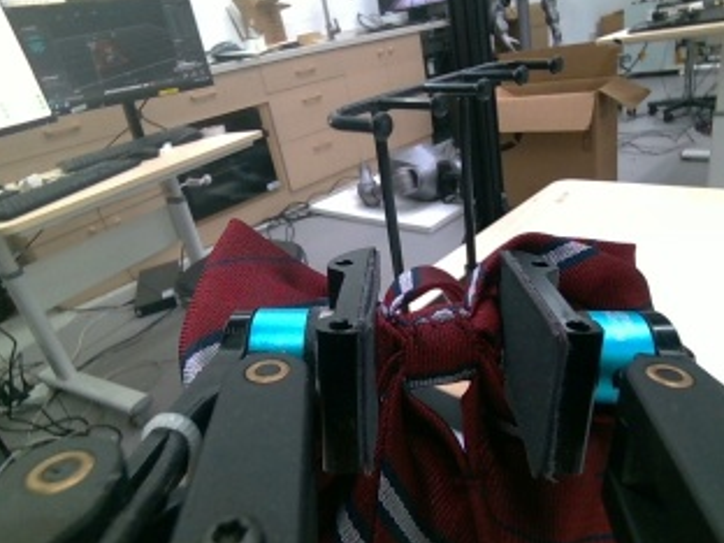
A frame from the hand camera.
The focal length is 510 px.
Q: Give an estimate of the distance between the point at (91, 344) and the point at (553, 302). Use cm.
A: 218.4 centimetres.
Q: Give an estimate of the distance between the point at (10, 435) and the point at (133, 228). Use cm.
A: 71.7 centimetres.
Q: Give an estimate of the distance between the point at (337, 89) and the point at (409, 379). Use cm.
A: 317.4 centimetres.
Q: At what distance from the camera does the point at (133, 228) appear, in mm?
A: 1783 millimetres.
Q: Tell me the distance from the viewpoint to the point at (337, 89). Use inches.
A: 120.4 inches.
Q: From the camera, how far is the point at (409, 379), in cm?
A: 9.4 centimetres.
